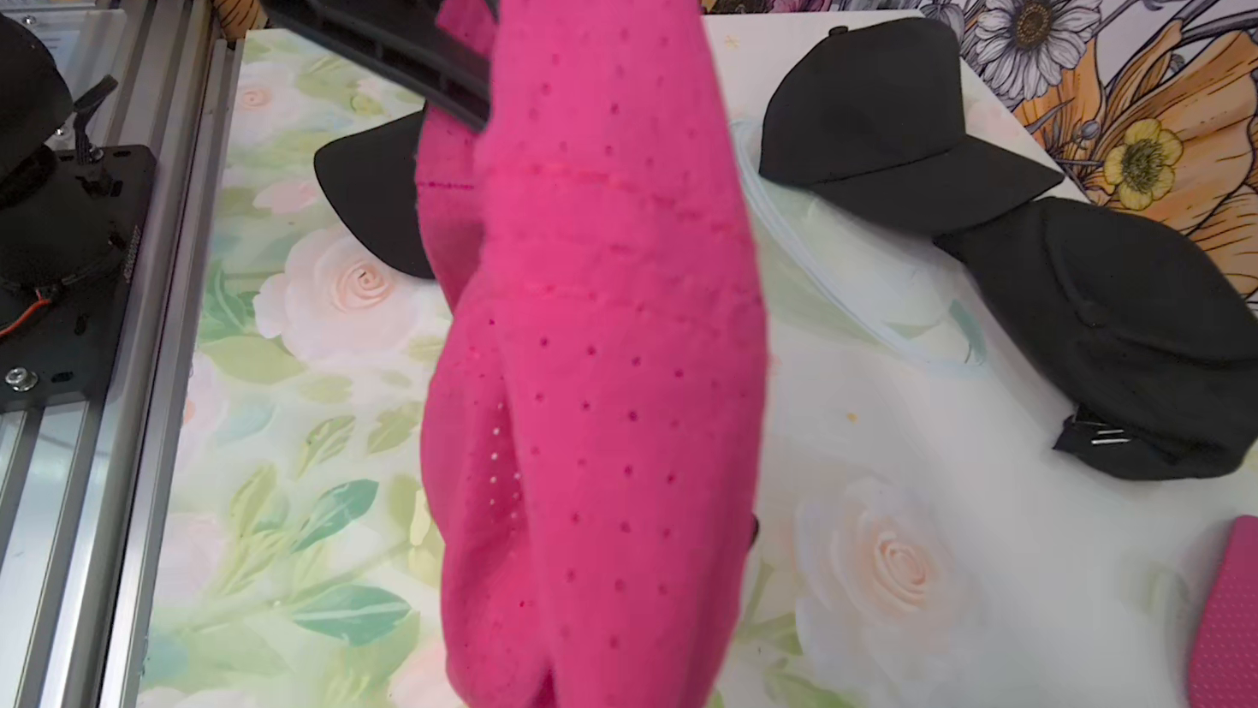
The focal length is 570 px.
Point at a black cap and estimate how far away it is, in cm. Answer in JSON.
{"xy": [864, 138], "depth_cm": 44.2}
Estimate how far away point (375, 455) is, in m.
0.318
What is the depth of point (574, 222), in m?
0.060
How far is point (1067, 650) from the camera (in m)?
0.304
